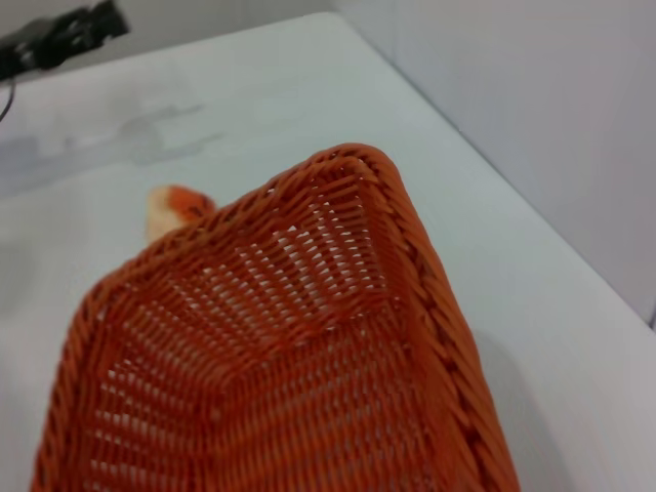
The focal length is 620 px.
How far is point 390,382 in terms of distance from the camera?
0.37m

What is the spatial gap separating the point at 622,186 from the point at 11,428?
0.39 meters

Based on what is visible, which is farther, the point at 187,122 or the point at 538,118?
the point at 187,122

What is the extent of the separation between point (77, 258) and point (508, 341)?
0.32m

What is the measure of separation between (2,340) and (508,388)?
334mm

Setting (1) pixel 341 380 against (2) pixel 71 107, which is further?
(2) pixel 71 107

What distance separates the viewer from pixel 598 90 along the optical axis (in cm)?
35.5

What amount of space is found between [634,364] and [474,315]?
98mm

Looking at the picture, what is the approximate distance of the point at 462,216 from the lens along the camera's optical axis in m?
0.48

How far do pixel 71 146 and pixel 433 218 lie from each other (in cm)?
35.2

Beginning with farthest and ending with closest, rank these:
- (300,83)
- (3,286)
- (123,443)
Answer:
1. (300,83)
2. (3,286)
3. (123,443)

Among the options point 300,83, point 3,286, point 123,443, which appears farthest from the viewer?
point 300,83

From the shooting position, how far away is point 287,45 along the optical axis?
71.0 cm

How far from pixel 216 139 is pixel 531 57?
29.6 cm

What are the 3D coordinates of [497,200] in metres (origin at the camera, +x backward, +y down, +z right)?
(-0.488, -0.037, 0.127)

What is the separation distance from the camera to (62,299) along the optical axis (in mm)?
449

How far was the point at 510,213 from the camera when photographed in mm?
476

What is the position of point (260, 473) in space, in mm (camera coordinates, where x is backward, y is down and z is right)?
(-345, 125, -41)

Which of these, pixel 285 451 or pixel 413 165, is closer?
pixel 285 451

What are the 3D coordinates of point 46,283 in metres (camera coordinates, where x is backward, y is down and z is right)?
(-0.462, 0.027, -0.213)

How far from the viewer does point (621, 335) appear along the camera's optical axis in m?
0.39

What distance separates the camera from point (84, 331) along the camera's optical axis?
1.090 ft

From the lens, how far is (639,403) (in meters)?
0.35
